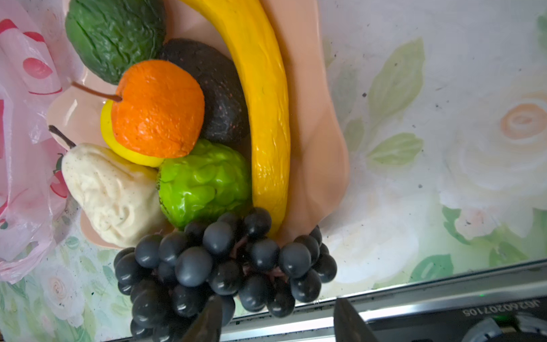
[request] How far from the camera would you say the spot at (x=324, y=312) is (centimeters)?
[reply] 20.7cm
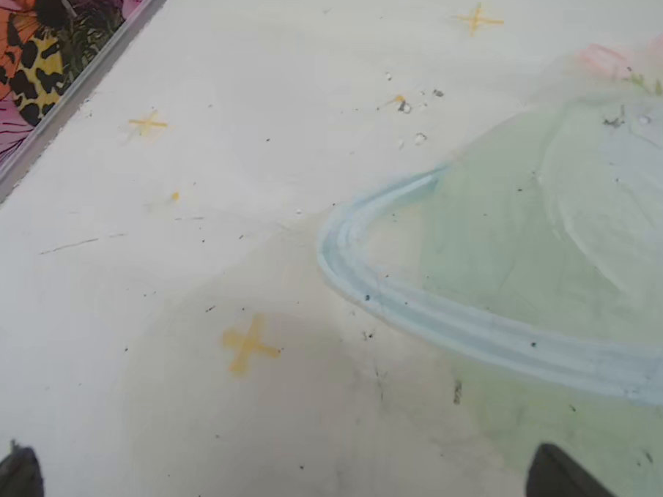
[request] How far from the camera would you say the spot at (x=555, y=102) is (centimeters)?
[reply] 25.3cm
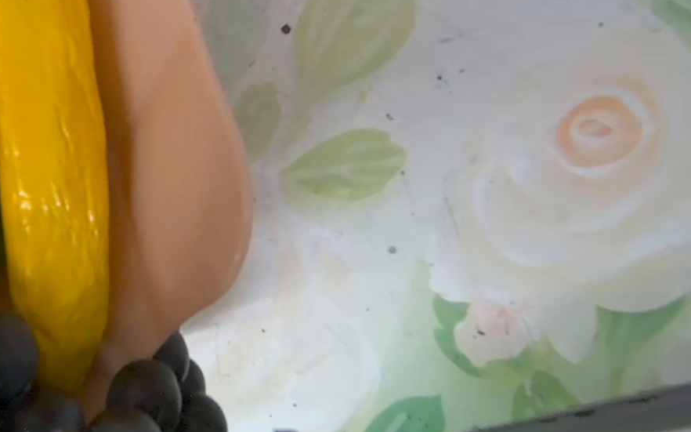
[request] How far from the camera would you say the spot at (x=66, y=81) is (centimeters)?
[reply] 10.3cm
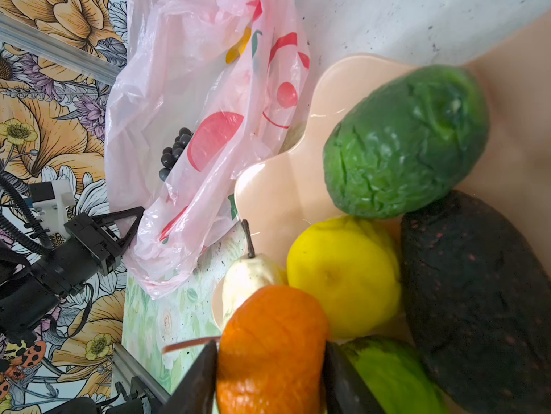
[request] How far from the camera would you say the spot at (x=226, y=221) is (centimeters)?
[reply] 25.5cm
